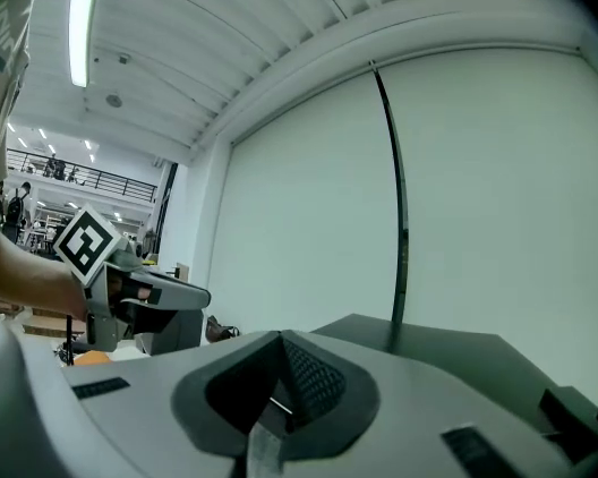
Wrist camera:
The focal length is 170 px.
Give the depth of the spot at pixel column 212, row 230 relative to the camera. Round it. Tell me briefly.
Depth: 171 cm.
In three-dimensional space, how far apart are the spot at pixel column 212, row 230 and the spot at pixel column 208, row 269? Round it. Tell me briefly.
Roughly 42 cm.
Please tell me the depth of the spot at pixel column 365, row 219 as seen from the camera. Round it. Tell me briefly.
Roughly 82 cm from the viewpoint.
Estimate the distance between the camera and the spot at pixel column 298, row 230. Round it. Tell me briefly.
About 105 cm.
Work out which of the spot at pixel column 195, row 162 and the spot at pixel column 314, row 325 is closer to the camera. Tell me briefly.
Looks like the spot at pixel column 314, row 325.
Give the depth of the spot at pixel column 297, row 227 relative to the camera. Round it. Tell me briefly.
106 cm, roughly.
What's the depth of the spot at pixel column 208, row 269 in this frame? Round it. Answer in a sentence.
I'd estimate 166 cm.
